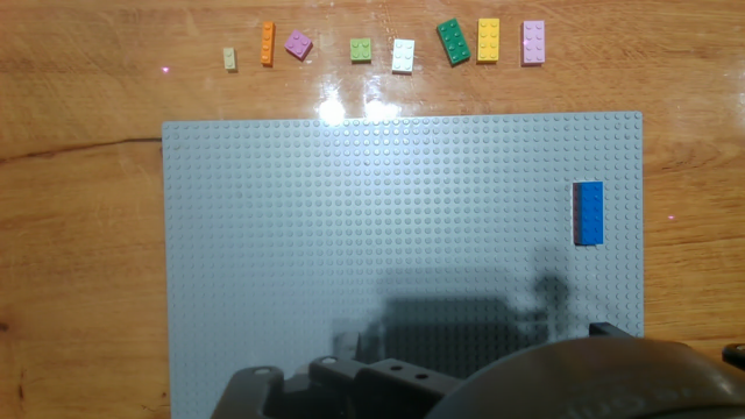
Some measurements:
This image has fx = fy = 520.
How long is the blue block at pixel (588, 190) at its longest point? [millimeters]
48
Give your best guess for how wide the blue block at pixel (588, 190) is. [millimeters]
20
